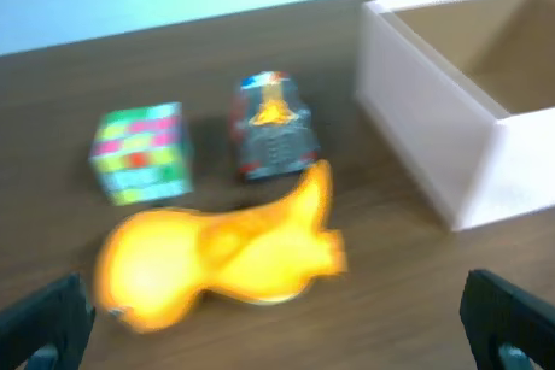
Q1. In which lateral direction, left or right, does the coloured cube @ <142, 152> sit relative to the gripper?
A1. In the photo, the coloured cube @ <142, 152> is found to the left of the gripper.

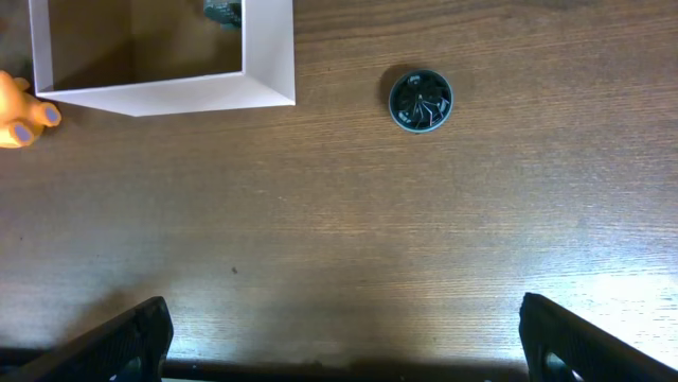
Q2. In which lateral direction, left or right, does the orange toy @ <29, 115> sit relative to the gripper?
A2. In the photo, the orange toy @ <29, 115> is found to the left of the gripper.

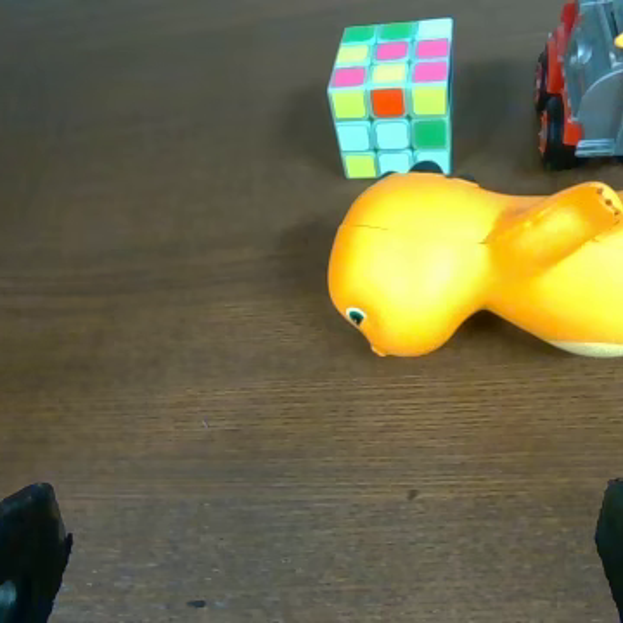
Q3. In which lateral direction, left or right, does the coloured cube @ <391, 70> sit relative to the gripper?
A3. In the photo, the coloured cube @ <391, 70> is found to the right of the gripper.

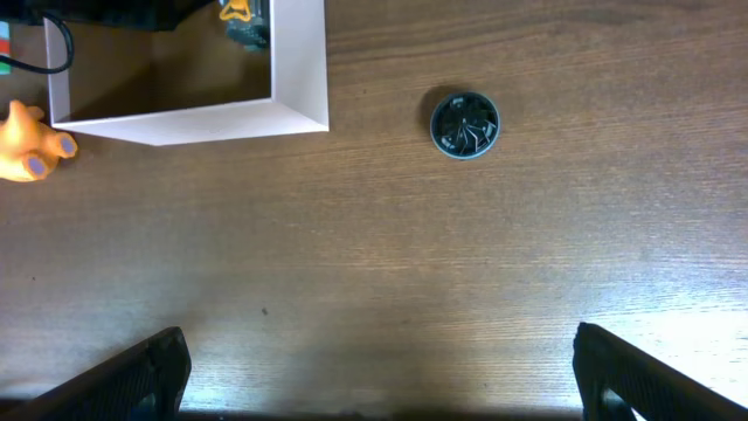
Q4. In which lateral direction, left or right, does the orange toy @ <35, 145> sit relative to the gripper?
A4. In the photo, the orange toy @ <35, 145> is found to the left of the gripper.

